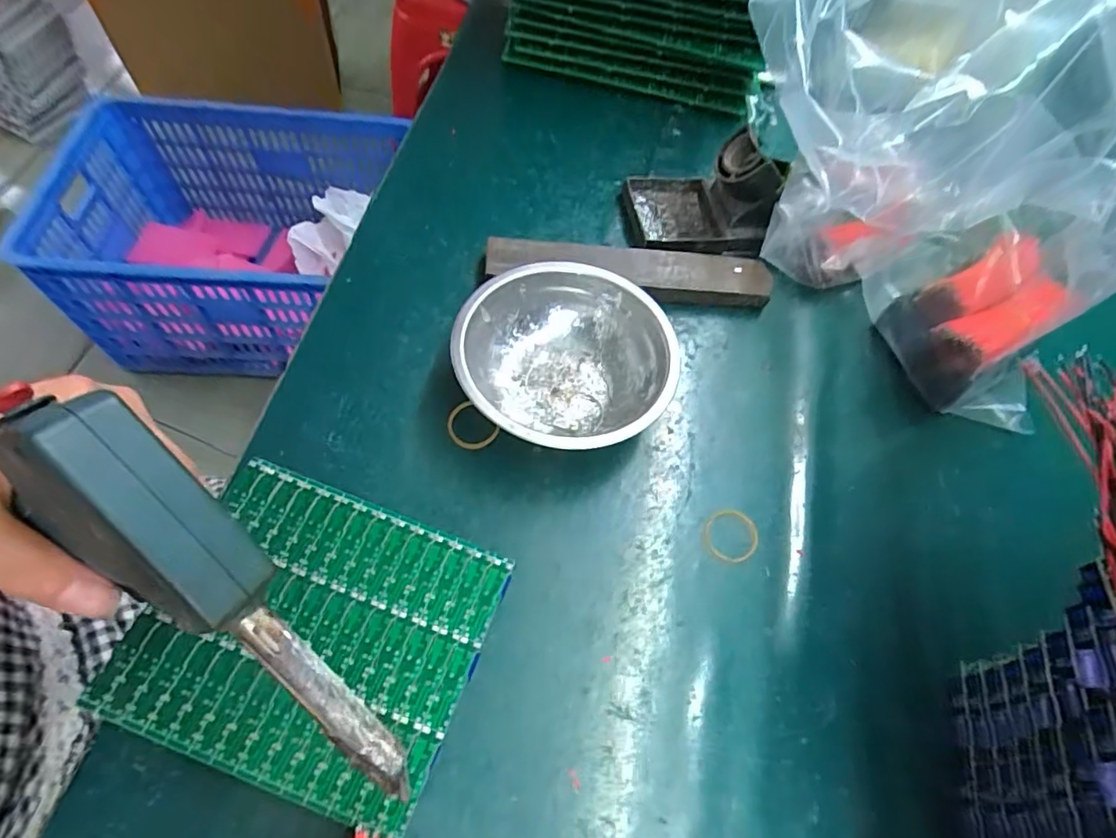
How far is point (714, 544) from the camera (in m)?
0.321
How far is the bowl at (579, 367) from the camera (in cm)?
34.0
